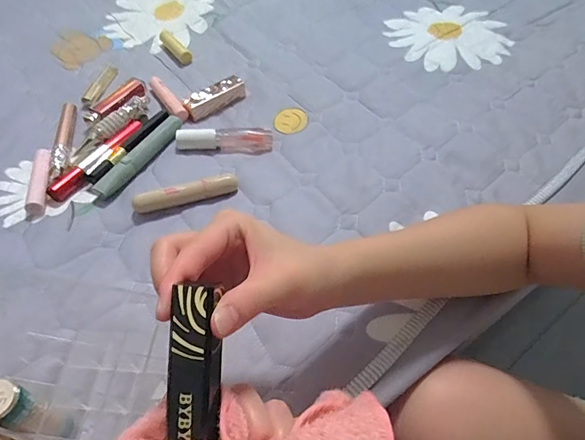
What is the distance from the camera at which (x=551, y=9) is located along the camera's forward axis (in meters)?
0.669

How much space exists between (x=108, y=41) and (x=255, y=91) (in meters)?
0.245

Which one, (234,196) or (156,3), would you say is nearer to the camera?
(234,196)

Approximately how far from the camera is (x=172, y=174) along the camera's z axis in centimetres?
46.7

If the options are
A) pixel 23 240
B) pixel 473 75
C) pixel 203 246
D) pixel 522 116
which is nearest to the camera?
pixel 203 246

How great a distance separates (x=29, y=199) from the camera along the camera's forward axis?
0.415 meters

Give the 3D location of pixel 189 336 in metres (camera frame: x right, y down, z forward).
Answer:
(-0.046, 0.052, 0.192)

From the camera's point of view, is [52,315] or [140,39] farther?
[140,39]

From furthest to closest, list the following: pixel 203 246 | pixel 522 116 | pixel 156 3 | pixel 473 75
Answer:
1. pixel 156 3
2. pixel 473 75
3. pixel 522 116
4. pixel 203 246

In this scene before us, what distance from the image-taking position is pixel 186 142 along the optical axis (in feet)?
1.564

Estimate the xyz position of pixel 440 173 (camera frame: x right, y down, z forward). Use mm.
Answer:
(158, -49, 460)

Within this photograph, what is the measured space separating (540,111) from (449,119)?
0.117m

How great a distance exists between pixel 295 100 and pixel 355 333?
0.304 metres

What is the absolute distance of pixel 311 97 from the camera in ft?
1.765

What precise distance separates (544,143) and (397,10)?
335mm

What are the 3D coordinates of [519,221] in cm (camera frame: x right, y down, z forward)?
(18.4, 0.1, 34.9)

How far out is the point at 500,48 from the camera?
0.607 metres

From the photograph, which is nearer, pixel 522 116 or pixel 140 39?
pixel 522 116

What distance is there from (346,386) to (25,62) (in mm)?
573

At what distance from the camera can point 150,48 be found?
62.0cm

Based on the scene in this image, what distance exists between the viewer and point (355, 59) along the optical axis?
1.956ft

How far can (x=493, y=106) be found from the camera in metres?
0.529

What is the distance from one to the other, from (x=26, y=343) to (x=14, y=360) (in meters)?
0.014
